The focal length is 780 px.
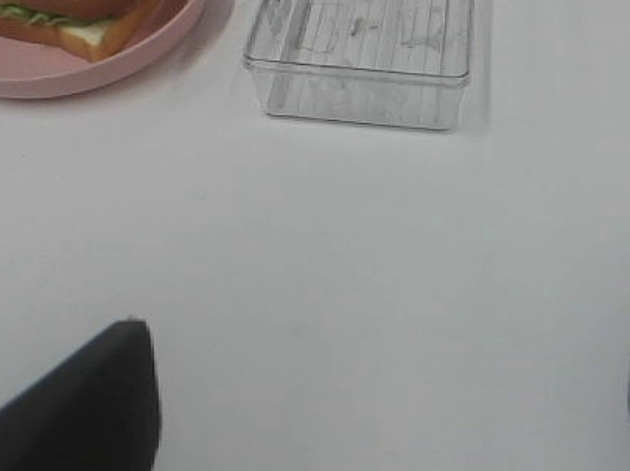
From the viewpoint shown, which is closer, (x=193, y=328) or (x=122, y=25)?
(x=193, y=328)

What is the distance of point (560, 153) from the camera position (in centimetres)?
44.6

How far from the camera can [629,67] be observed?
1.590ft

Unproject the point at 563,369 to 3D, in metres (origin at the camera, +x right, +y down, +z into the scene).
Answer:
(0.118, 0.063, 0.369)

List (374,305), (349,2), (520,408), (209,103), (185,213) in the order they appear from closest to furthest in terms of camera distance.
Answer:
(520,408)
(374,305)
(185,213)
(209,103)
(349,2)

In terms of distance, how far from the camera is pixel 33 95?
0.48m

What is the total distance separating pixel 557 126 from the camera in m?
0.46

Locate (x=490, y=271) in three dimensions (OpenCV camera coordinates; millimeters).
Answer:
(92, 19, 403)

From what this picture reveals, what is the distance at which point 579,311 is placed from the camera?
0.39 metres

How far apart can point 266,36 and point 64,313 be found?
202mm

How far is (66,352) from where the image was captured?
39.3cm

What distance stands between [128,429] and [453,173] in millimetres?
353

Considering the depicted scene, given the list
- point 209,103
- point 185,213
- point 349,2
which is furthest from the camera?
point 349,2

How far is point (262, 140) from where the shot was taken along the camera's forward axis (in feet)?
1.53

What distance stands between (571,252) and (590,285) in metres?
0.02

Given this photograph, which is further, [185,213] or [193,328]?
[185,213]

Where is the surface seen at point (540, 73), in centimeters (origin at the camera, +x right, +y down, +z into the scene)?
(14.5, -10.4, 48.6)

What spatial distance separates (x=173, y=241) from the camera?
427 millimetres

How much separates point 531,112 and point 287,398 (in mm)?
230

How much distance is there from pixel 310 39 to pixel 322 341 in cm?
22.5

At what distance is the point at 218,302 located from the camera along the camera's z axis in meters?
0.40

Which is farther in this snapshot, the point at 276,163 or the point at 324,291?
the point at 276,163

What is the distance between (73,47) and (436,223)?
0.26 meters
